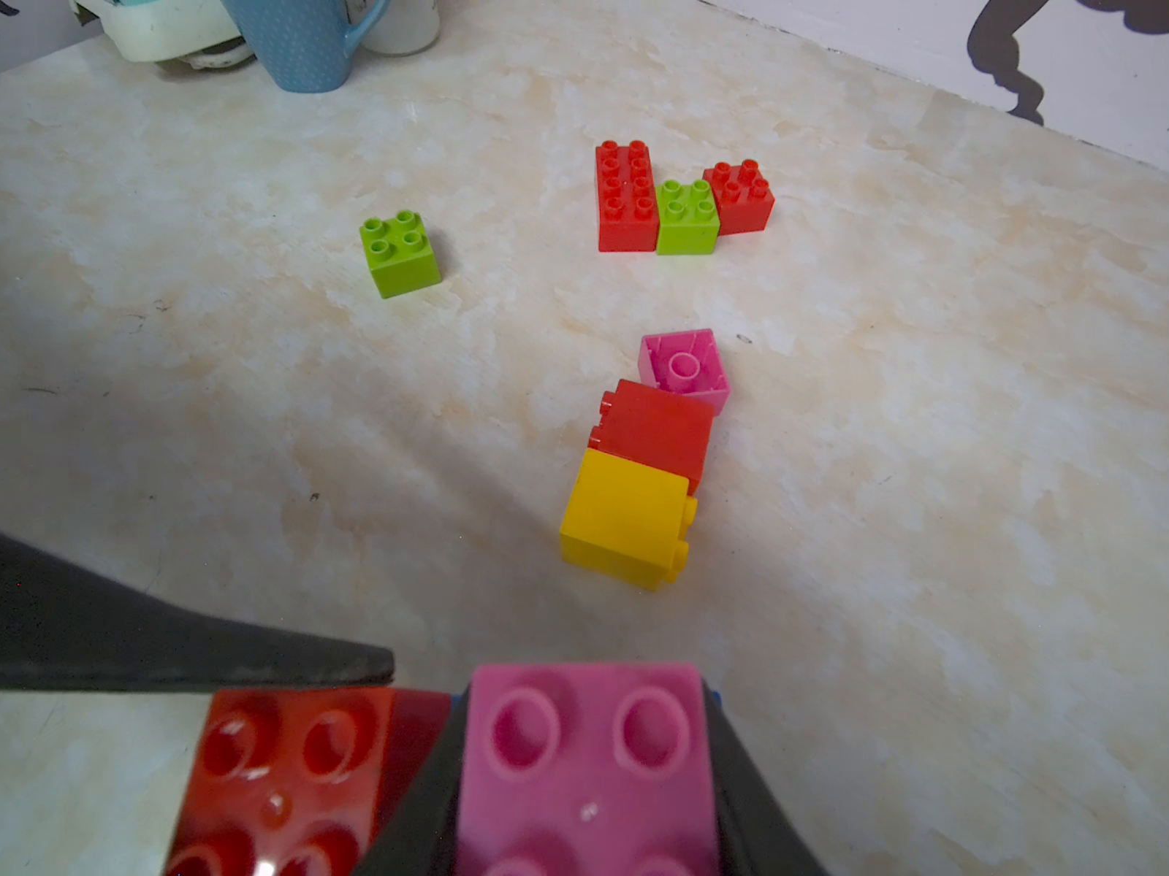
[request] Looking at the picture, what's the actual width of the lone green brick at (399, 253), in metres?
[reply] 0.031 m or so.
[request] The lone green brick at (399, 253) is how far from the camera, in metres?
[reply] Depth: 0.244 m.
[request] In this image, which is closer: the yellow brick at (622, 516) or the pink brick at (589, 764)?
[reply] Going with the pink brick.
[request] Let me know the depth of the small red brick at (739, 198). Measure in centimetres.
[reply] It's 27.0 cm away.
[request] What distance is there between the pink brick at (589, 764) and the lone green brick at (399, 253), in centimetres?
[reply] About 23.5 cm, straight-line.
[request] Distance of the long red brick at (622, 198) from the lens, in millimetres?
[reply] Estimated at 270 mm.
